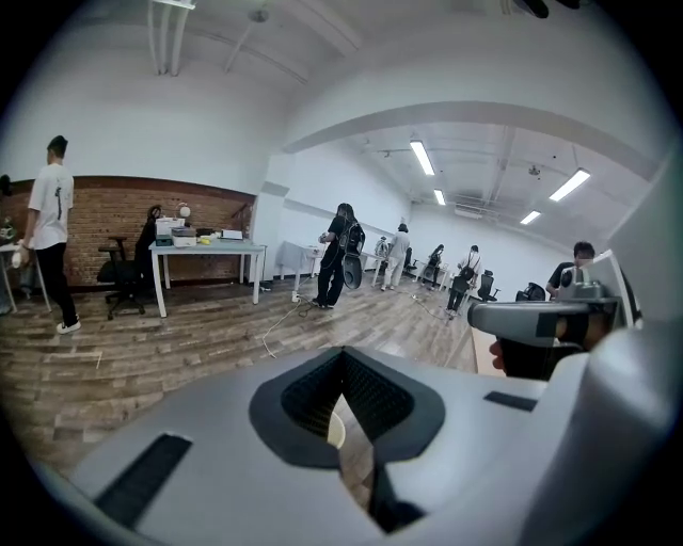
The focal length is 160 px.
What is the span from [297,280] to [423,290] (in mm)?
3848

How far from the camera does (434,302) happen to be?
373.1 centimetres

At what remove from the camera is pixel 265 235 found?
2.20 metres

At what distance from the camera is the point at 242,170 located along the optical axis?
1.66 metres

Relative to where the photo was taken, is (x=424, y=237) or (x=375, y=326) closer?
(x=375, y=326)

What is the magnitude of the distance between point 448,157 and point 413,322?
11.401ft

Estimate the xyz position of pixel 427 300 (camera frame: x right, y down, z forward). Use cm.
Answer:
(216.1, 75.3, 375.4)

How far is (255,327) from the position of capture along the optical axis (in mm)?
1473

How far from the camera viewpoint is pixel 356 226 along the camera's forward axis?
2010mm

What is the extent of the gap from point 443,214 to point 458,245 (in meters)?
1.27

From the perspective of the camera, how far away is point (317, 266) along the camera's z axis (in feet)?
11.36

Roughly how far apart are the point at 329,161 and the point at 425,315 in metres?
3.43

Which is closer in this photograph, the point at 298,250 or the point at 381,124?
the point at 381,124

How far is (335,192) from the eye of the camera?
302.1cm

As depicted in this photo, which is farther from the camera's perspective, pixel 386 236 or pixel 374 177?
pixel 386 236

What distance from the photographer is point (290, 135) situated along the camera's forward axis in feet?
5.21

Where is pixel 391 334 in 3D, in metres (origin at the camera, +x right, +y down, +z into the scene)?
(0.641, 0.840, 1.974)
